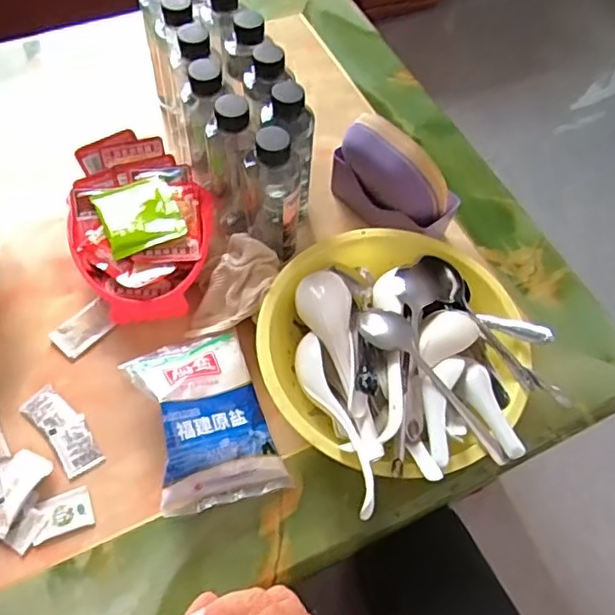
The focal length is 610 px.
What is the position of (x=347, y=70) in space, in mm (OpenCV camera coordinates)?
(58, -338, 868)

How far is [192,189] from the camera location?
66.5cm

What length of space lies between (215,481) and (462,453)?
0.215 m

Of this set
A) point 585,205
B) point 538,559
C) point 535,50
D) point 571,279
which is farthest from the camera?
point 535,50

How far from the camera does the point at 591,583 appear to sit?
1057 mm

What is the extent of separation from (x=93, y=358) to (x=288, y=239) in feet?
0.762

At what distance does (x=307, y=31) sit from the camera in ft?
2.895

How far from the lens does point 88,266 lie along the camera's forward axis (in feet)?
2.011

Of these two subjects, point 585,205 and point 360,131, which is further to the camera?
point 585,205

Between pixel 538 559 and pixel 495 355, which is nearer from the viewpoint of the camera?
pixel 495 355

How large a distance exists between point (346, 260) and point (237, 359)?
16.4cm

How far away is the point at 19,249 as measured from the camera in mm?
682

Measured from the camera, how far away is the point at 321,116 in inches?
31.73

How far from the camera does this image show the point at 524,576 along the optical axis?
1.009 meters

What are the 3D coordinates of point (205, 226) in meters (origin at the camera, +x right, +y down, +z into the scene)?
(-0.109, -0.087, 0.650)

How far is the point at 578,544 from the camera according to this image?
1041 millimetres

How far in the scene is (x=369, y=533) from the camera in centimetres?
54.4

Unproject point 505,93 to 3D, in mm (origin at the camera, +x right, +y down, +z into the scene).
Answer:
(572, -618, 1755)

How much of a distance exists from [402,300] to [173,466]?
259mm

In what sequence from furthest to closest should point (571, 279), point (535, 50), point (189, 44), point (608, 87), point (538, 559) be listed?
point (608, 87) → point (535, 50) → point (538, 559) → point (571, 279) → point (189, 44)

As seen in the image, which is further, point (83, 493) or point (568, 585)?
point (568, 585)

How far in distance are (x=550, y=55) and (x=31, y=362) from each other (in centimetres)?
159.6

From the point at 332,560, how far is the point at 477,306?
0.928 feet
